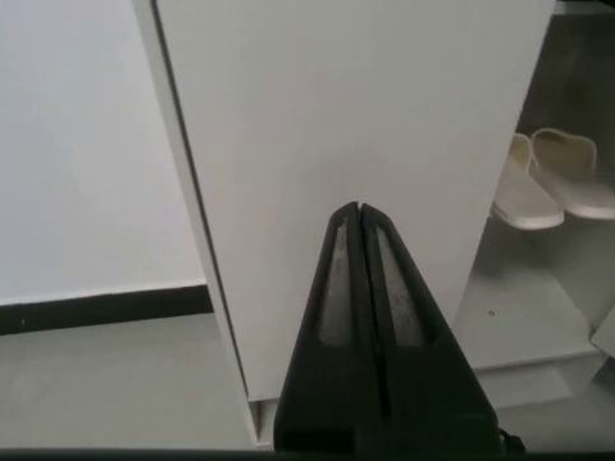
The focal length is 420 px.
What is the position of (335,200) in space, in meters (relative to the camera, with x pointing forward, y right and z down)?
(0.318, 0.021, -0.023)

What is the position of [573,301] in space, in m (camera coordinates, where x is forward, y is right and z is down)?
(0.604, 0.396, 0.106)

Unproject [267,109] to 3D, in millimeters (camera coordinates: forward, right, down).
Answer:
(264, -25, -75)

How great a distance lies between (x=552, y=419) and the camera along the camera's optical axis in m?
0.623

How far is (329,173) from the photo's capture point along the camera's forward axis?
0.302m

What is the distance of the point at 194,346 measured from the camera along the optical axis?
73.7cm

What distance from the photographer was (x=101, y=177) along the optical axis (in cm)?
60.0

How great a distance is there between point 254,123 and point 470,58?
0.143 metres

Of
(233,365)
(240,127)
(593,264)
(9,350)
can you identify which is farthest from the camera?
(9,350)

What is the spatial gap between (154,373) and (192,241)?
230 millimetres

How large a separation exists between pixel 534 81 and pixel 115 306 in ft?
2.509

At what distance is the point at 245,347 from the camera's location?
16.40 inches

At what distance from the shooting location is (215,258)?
335 millimetres

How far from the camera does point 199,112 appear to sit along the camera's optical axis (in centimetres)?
25.8

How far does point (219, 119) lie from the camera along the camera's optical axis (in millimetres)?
263

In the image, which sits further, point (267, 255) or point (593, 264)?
point (593, 264)

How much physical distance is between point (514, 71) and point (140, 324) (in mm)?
724

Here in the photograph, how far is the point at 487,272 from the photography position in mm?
654

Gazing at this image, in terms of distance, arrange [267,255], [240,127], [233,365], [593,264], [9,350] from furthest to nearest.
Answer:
[9,350] → [593,264] → [233,365] → [267,255] → [240,127]

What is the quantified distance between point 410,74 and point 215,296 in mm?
233

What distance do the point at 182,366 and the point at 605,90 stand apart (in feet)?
2.429

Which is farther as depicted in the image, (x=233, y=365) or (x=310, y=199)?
(x=233, y=365)

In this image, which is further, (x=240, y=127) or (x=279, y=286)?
(x=279, y=286)
